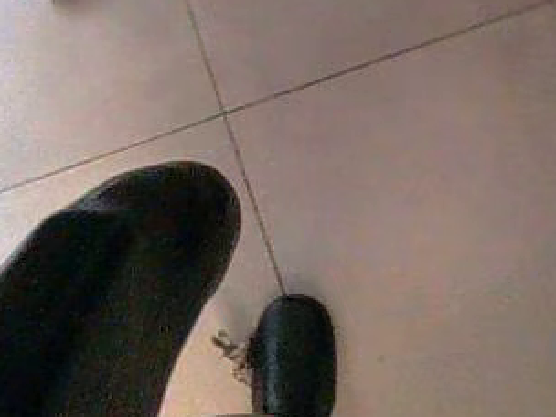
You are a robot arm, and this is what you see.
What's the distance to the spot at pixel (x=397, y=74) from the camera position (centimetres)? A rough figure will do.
68
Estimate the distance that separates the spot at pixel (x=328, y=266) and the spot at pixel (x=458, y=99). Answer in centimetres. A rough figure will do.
20
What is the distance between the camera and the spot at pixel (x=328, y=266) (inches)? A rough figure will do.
27
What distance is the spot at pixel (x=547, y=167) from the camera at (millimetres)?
666
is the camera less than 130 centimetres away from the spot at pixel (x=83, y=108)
yes
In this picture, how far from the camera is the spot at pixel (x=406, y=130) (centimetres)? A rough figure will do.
68
